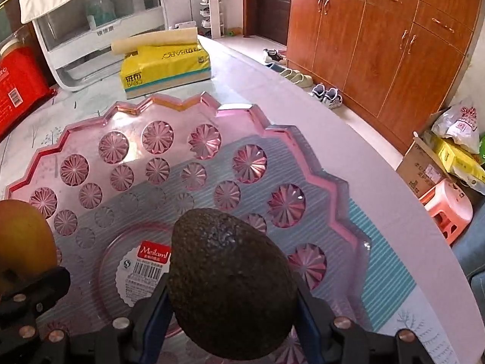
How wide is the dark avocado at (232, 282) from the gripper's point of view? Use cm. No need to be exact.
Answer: approx. 5 cm
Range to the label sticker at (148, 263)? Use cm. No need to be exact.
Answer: approx. 17 cm
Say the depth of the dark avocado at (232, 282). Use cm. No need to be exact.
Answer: approx. 8 cm
